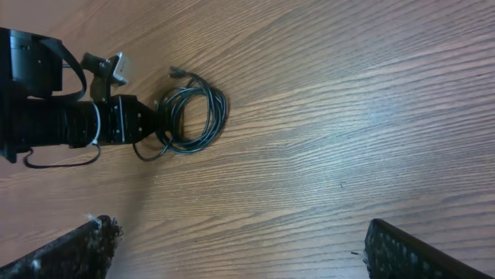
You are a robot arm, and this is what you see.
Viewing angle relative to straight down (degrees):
27
